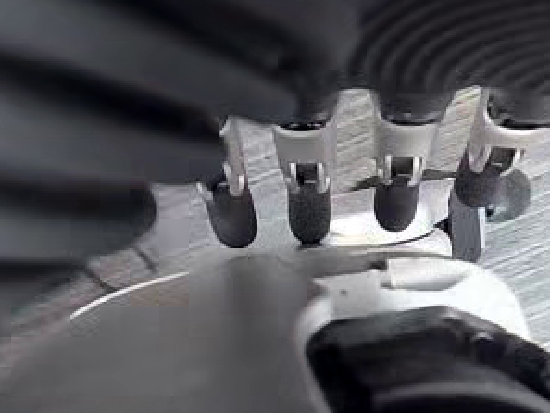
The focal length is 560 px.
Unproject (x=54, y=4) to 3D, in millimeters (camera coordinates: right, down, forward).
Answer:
(-15, -13, 41)

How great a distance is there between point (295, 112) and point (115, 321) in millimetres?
40

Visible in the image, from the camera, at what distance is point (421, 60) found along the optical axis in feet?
0.287

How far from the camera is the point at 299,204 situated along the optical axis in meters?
0.190

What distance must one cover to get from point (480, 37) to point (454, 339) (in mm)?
44

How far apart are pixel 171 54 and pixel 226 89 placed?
2.4 cm

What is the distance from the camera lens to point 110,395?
0.061 metres

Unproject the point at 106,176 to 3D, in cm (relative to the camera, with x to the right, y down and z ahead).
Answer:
(-1.4, -0.2, 5.0)

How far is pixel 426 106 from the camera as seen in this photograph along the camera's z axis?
10.4 cm

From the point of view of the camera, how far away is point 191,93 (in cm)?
6.5

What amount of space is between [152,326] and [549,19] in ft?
0.226

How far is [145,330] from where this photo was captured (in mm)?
73

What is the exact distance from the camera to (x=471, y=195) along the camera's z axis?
0.189 m

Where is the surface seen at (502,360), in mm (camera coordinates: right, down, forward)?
(30, 20, 70)

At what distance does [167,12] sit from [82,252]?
2.1 cm

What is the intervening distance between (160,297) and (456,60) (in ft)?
0.190

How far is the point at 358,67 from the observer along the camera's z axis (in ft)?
0.283

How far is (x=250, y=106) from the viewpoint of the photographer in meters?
0.078
